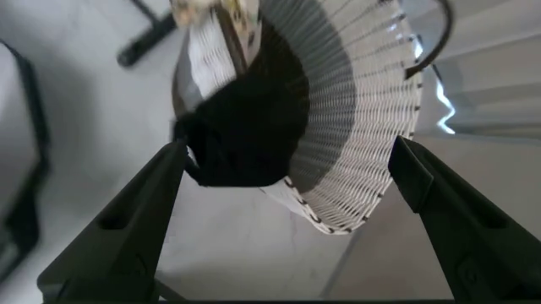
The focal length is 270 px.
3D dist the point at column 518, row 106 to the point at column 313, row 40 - 98.9 cm
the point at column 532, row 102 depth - 101.2 cm
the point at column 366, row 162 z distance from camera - 50.5 cm
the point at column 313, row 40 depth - 60.6 cm
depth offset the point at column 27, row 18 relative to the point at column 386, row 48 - 8.9 cm
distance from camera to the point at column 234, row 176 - 33.3 cm
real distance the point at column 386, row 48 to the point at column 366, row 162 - 20.6 cm
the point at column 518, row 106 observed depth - 105.4 cm
